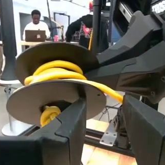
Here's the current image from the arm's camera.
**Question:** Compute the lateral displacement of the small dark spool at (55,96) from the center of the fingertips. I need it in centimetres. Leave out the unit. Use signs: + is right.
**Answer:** -3.3

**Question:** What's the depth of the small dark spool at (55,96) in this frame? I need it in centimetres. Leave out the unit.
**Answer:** 10.5

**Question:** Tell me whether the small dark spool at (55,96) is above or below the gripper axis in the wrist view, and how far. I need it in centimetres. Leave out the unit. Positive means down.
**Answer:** -0.7

